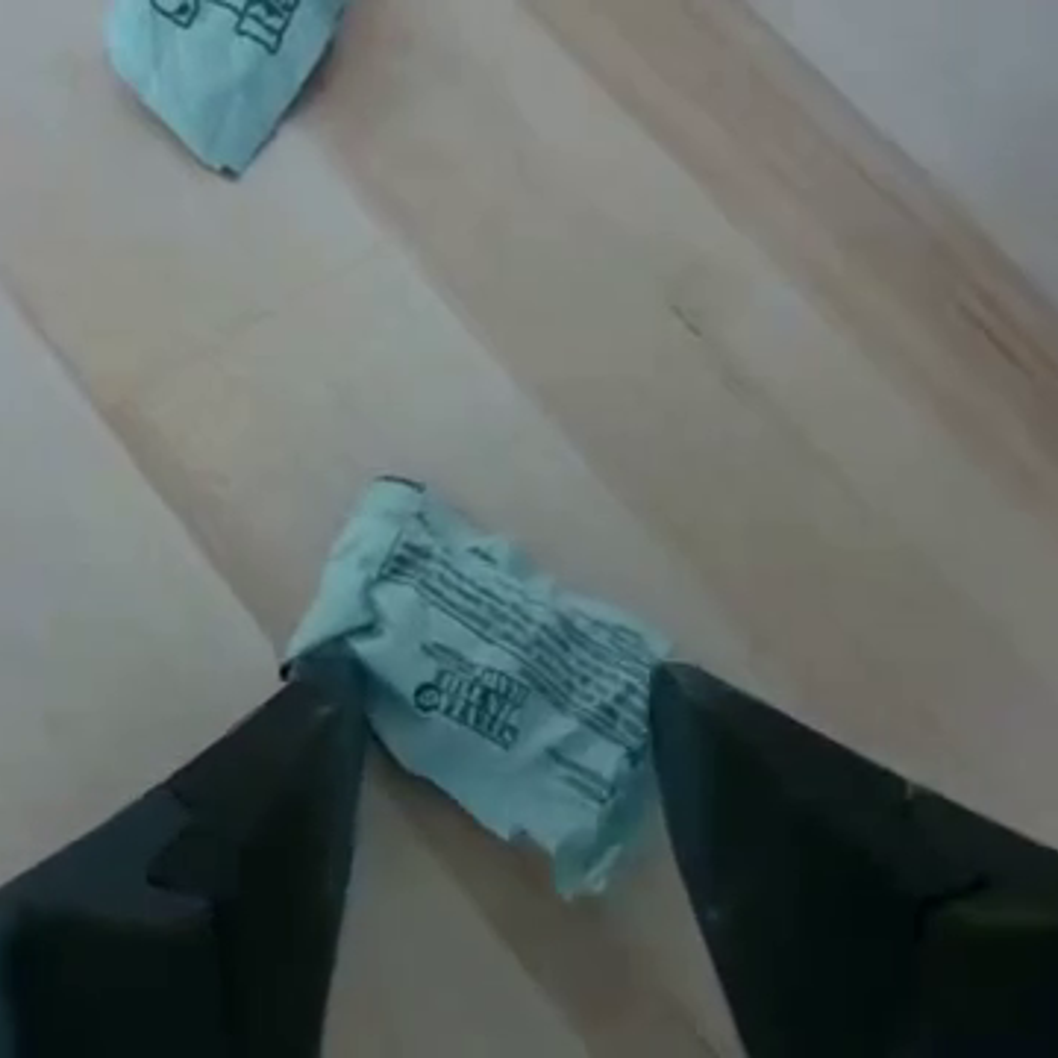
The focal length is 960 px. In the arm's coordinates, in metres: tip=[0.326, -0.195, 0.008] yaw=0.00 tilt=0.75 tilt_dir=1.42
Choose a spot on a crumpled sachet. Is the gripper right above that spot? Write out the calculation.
Crumpled sachet: at (477, 677)
Going straight down, the gripper lands at: (510, 704)
Offset right in the picture ≈ -0.005 m
Offset up in the picture ≈ 0.002 m
Picture right, in the arm's axes = (cos(yaw), sin(yaw)) = (cos(0.00), sin(0.00)) = (1.000, 0.000)
Picture up, in the arm's axes = (-sin(yaw), cos(yaw)) = (0.000, 1.000)
Move = offset right × picture right + offset up × picture up = -0.005 × (1.000, 0.000) + 0.002 × (0.000, 1.000) = (-0.005, 0.002) m
Target = tip + move = (0.326, -0.195) + (-0.005, 0.002) = (0.321, -0.193) m
Distance to move = √((-0.005)² + 0.002²) = 0.005 m
Lined up (within 0.02 m)? 0.005 < 0.02, so yes
